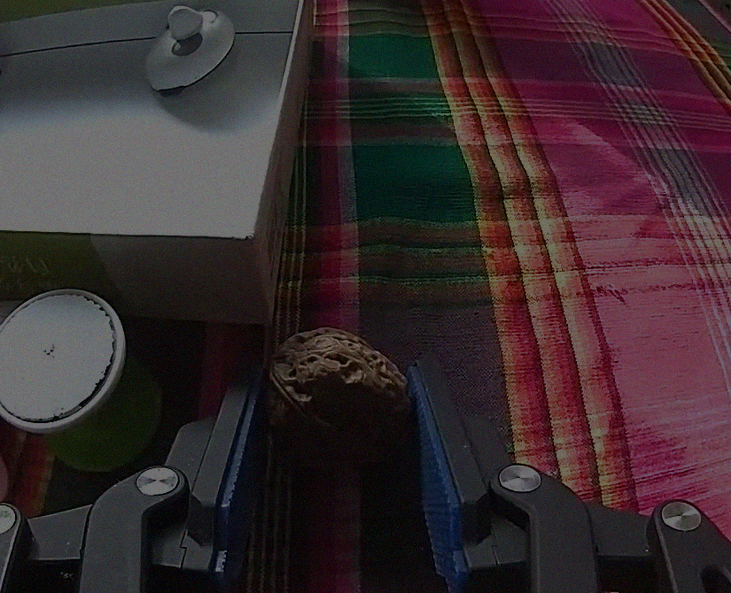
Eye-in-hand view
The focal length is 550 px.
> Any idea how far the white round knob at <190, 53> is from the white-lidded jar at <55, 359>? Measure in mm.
129 mm.
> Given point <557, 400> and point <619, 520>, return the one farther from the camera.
Point <557, 400>.
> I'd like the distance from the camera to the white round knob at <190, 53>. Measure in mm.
176 mm.
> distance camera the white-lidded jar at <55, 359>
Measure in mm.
97 mm.
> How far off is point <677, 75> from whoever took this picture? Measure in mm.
217 mm.
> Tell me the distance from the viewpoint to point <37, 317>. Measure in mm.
102 mm.
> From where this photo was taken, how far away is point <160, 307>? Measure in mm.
130 mm.
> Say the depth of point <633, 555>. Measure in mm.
68 mm.
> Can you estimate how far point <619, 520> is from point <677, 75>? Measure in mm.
228 mm.
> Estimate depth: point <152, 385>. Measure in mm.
122 mm.
